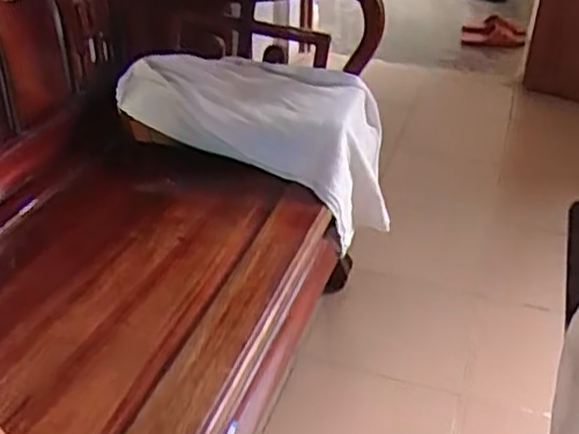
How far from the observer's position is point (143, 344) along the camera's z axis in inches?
33.85

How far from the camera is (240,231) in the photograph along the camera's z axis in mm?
1016

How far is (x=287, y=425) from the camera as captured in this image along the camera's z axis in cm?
120.4

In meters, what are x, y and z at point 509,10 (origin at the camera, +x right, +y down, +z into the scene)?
(0.693, -0.652, 2.300)

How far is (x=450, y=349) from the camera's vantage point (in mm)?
1351

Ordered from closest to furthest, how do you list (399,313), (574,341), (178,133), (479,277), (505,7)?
(574,341) → (178,133) → (399,313) → (479,277) → (505,7)

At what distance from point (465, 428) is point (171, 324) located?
0.592 metres

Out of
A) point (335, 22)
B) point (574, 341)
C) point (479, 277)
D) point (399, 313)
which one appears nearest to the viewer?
point (574, 341)

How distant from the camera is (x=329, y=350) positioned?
1333 mm

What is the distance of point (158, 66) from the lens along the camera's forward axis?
115.3cm

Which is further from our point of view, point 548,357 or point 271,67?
point 548,357

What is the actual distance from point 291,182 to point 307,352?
1.238ft

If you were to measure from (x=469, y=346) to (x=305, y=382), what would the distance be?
1.058 ft

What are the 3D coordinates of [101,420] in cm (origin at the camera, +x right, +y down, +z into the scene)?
(-20.0, 21.7, 77.0)

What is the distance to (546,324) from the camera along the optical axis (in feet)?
4.611

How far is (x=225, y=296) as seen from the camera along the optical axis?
0.925 meters

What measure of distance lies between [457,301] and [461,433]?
339 millimetres

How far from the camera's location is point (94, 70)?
1.148 metres

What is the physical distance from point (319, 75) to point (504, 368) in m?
0.631

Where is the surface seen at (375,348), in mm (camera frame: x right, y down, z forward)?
(158, 242, 1340)

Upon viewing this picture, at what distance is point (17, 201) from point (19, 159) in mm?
64

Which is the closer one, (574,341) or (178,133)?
(574,341)

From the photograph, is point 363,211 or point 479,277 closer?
point 363,211
